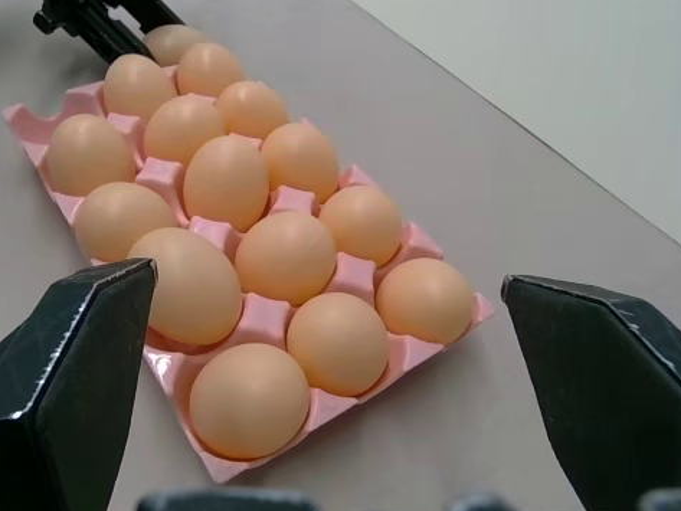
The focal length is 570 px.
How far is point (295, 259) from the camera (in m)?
0.23
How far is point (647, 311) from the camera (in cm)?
7.2
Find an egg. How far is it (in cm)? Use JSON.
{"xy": [251, 393], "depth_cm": 19.0}
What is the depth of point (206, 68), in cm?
32.7
